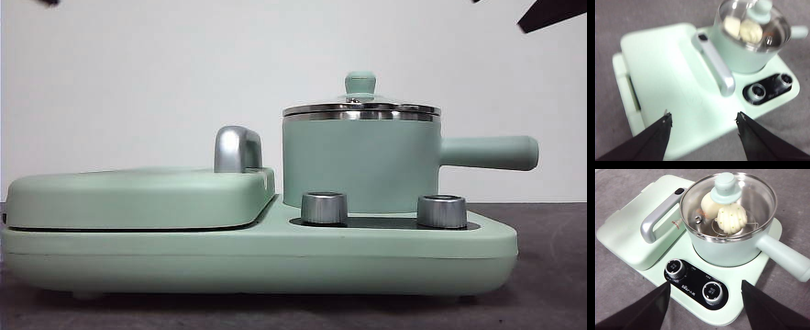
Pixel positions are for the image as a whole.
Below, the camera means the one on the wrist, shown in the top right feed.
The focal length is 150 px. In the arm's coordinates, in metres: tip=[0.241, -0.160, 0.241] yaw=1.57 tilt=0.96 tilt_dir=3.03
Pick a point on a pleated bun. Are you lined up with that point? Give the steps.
Pleated bun: at (750, 32)
Where the gripper would land if lowered vertically: (692, 148)
Error right in the picture ≈ 0.113 m
Error up in the picture ≈ 0.229 m
Picture right, in the arm's axes = (cos(yaw), sin(yaw)) = (cos(1.57), sin(1.57)) = (0.001, 1.000)
Picture up, in the arm's axes = (-sin(yaw), cos(yaw)) = (-1.000, 0.001)
Move = error right * picture right + error up * picture up = 0.113 * (0.001, 1.000) + 0.229 * (-1.000, 0.001) = (-0.229, 0.113) m
New position = tip + move = (0.241, -0.160) + (-0.229, 0.113) = (0.012, -0.047) m
Distance to move = sqrt((-0.229)^2 + 0.113^2) = 0.255 m
Lined up (within 0.02 m)? 0.255 >= 0.02, so no
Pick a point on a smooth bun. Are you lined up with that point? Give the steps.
Smooth bun: at (732, 26)
Where the gripper would land if lowered vertically: (692, 148)
Error right in the picture ≈ 0.069 m
Error up in the picture ≈ 0.229 m
Picture right, in the arm's axes = (cos(yaw), sin(yaw)) = (cos(1.57), sin(1.57)) = (0.001, 1.000)
Picture up, in the arm's axes = (-sin(yaw), cos(yaw)) = (-1.000, 0.001)
Move = error right * picture right + error up * picture up = 0.069 * (0.001, 1.000) + 0.229 * (-1.000, 0.001) = (-0.229, 0.069) m
New position = tip + move = (0.241, -0.160) + (-0.229, 0.069) = (0.012, -0.091) m
Distance to move = sqrt((-0.229)^2 + 0.069^2) = 0.239 m
Lined up (within 0.02 m)? 0.239 >= 0.02, so no
